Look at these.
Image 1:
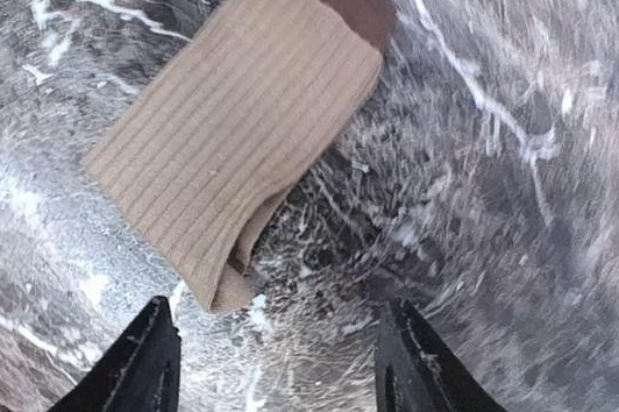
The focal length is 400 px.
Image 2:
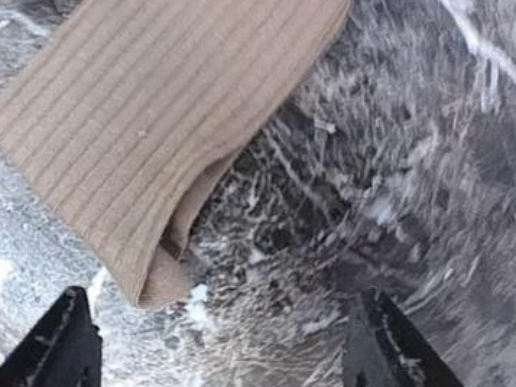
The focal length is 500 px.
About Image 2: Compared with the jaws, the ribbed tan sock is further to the left in the image.
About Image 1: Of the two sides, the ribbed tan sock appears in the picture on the left.
